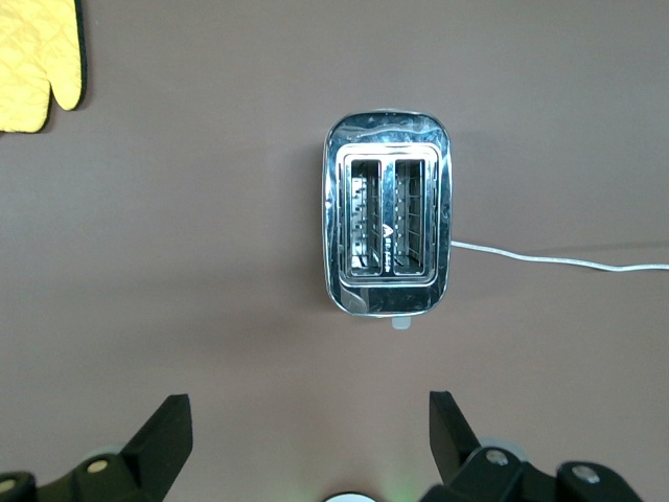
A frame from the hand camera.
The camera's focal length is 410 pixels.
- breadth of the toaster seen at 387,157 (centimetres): 15.4
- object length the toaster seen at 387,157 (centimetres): 24.7
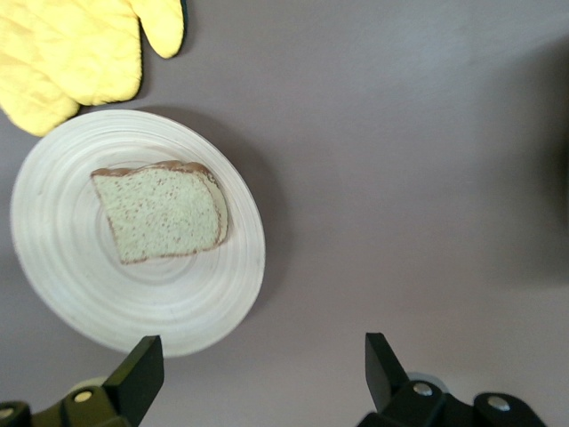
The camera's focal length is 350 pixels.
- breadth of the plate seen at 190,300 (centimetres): 30.4
